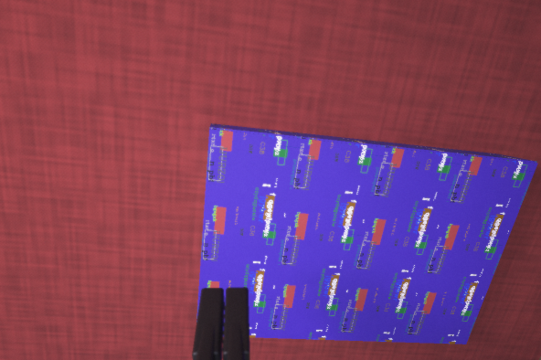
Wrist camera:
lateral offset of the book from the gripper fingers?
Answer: About 0.084 m right, I think.
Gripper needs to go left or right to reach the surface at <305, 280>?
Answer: I'd say right.
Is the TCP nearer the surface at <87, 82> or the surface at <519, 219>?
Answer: the surface at <87, 82>
